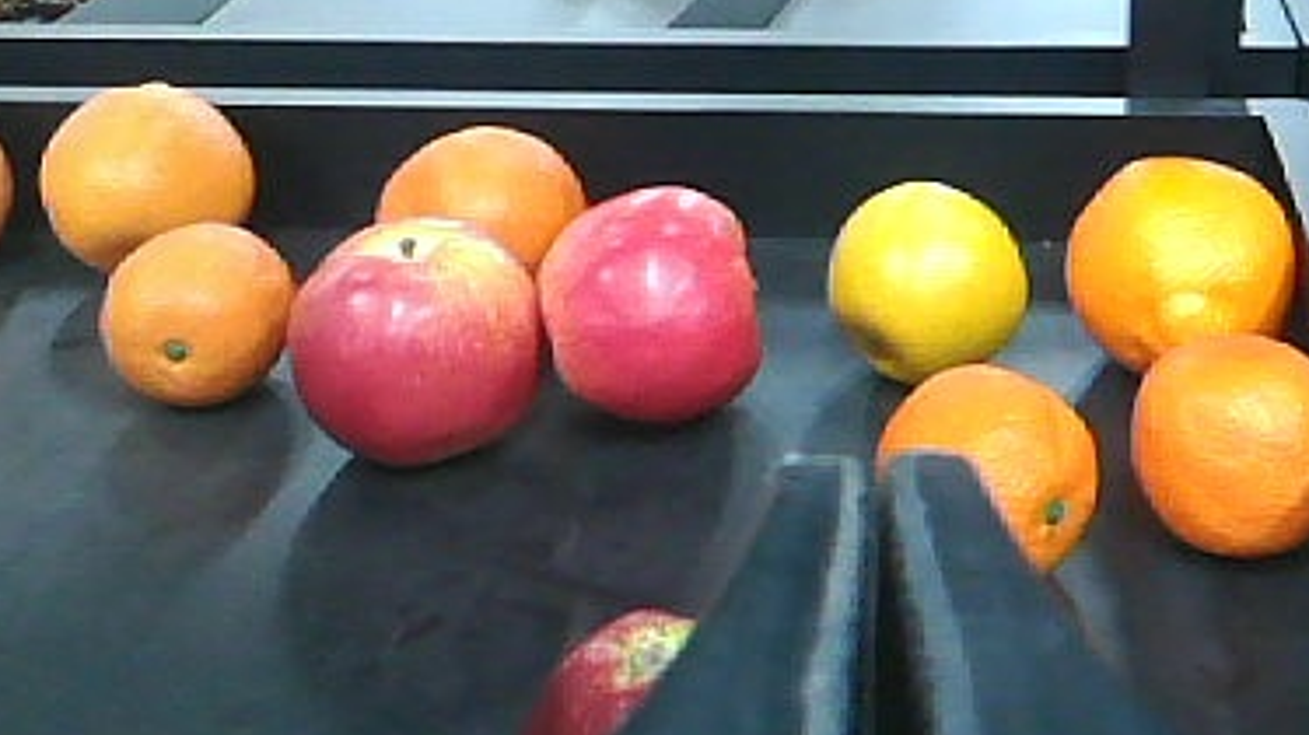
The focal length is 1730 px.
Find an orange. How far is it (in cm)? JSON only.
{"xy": [988, 414], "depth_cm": 57.1}
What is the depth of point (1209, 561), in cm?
59.8
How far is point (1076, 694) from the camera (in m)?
0.086
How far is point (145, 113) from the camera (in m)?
0.819
